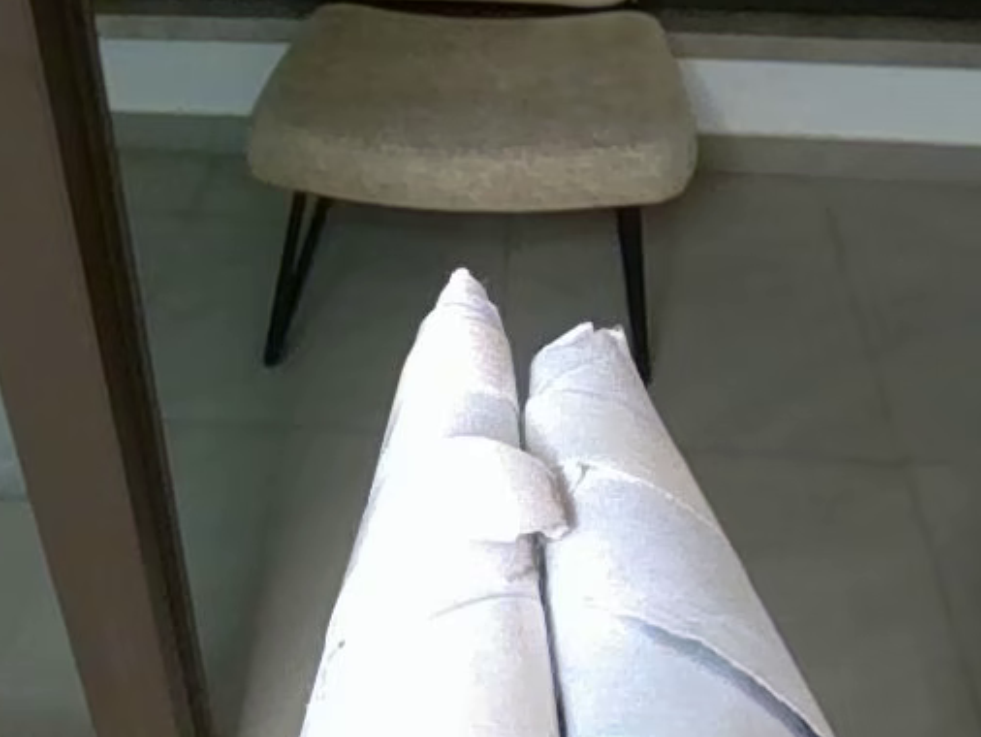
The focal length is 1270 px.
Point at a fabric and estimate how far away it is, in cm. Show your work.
Location: (429, 113)
Edge pixels: (258, 103), (690, 115)
Apparent size = sqrt((690 - 258)^2 + (115 - 103)^2) = 432 px
Physical size ≈ 61.8 cm
Depth = focal length * physical size / apparent size = 1270 * 61.8 / 432 = 181.7 cm
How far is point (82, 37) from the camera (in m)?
0.781
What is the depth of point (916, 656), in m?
1.568
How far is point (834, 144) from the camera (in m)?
2.376
